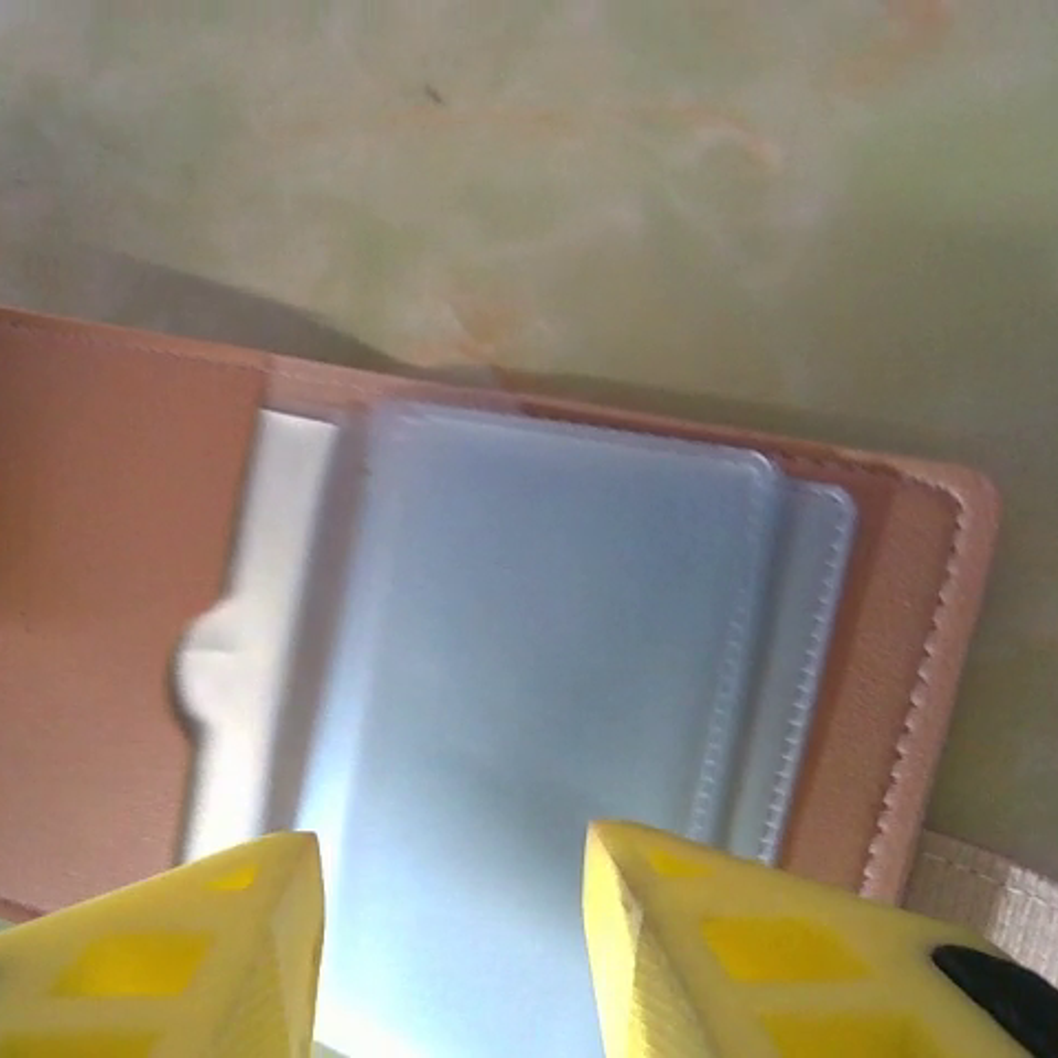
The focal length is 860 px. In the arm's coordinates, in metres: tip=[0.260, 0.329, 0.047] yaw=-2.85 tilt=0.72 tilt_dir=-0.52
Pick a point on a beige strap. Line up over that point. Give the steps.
Beige strap: pixel (1026, 913)
Spot straight below the gripper: (541, 816)
Gap right in the image ≈ 0.053 m
Gap up in the image ≈ -0.008 m
Image right, in the arm's axes = (cos(yaw), sin(yaw)) = (cos(-2.85), sin(-2.85)) = (-0.958, -0.287)
Image up, in the arm's axes = (-sin(yaw), cos(yaw)) = (0.287, -0.958)
Move = gap right × image right + gap up × image up = 0.053 × (-0.958, -0.287) + (-0.008) × (0.287, -0.958) = (-0.053, -0.008) m
New position = tip + move = (0.260, 0.329) + (-0.053, -0.008) = (0.207, 0.321) m
Length of the move = √((-0.053)² + (-0.008)²) = 0.054 m
Already lined up (within 0.02 m)? 0.054 ≥ 0.02, so no
